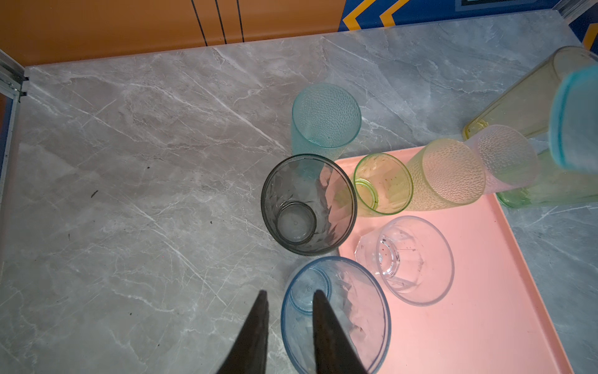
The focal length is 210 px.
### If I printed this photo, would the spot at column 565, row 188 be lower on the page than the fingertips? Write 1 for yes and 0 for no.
0

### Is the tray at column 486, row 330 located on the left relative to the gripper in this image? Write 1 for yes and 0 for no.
0

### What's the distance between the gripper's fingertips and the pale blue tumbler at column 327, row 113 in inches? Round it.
8

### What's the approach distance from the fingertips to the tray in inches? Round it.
4

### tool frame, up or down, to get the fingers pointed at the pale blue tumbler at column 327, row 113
up

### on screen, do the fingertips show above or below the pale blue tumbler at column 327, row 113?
below

